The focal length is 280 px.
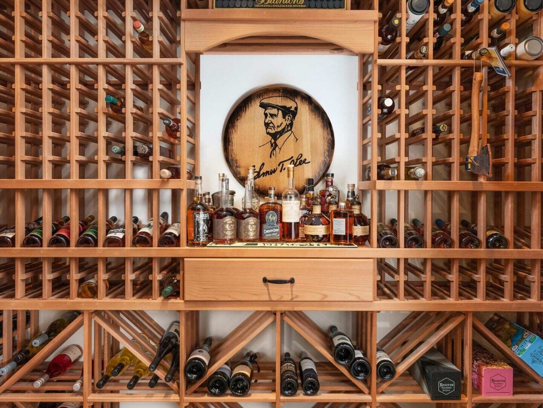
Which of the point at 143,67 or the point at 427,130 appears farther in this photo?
the point at 143,67

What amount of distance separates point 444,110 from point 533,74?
38 cm

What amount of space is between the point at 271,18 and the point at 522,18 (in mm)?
1111

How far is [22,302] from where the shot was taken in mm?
1231

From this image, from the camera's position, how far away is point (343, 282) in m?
1.19

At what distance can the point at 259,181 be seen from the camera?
156 centimetres

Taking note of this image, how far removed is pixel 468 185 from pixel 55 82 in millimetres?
2133

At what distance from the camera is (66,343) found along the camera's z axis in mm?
1579

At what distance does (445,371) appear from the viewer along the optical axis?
48.4 inches

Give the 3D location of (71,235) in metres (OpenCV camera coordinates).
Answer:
(-0.88, 0.14, 1.23)

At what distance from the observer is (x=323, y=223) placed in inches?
51.1

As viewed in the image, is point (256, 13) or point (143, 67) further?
point (143, 67)

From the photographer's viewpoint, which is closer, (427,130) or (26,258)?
(427,130)

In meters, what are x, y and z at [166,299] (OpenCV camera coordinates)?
(-0.47, 0.42, 1.24)

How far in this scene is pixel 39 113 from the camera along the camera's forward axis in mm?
1302

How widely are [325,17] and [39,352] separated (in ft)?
6.39

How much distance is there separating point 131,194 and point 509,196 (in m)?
1.69

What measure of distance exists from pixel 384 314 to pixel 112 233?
1463 mm

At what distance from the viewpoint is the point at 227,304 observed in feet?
3.97

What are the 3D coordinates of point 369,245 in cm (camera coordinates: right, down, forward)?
(46, 19, 130)

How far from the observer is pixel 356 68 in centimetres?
156
